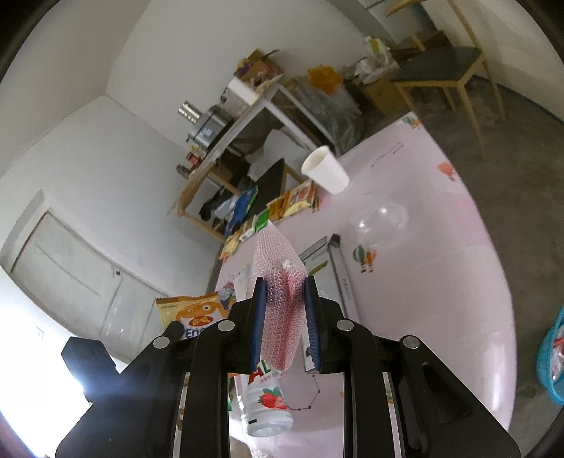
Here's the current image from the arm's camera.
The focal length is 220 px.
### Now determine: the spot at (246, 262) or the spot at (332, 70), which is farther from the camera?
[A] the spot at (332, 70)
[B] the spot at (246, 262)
A

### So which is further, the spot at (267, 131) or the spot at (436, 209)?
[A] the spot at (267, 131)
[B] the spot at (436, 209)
A

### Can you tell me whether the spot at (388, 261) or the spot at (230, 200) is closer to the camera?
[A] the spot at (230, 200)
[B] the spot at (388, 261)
B

